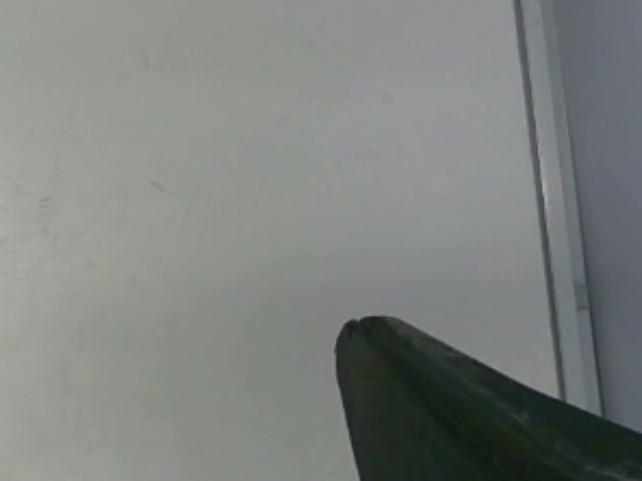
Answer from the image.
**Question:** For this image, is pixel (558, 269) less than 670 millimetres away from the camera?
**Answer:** Yes

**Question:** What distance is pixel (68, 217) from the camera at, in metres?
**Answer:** 0.431 metres.

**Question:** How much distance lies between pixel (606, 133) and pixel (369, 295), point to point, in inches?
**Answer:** Around 5.5 inches, point to point.

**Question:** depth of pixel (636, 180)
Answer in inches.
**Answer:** Roughly 19.0 inches from the viewpoint.

